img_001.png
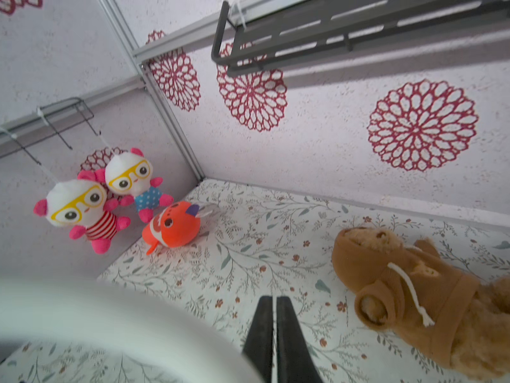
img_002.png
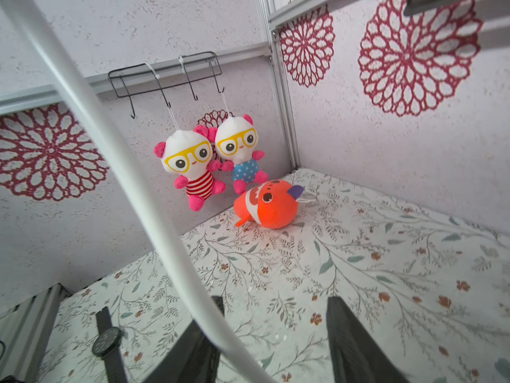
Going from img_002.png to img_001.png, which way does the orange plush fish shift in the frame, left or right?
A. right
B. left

B. left

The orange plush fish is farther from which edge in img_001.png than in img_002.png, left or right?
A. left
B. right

B. right

